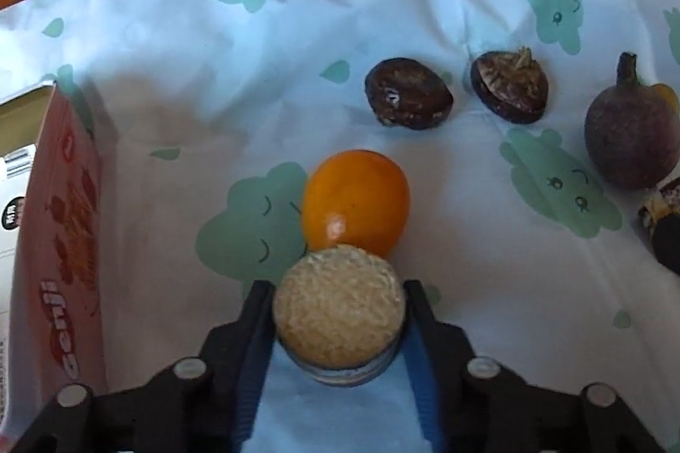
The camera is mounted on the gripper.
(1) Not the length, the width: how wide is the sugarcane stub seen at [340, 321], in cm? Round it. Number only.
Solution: 3
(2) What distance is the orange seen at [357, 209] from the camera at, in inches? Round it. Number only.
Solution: 5
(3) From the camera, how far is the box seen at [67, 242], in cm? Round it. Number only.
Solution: 12
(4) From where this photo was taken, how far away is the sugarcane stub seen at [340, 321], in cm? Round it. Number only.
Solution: 10
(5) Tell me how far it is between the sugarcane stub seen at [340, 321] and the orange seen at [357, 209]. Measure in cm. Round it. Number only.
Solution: 4
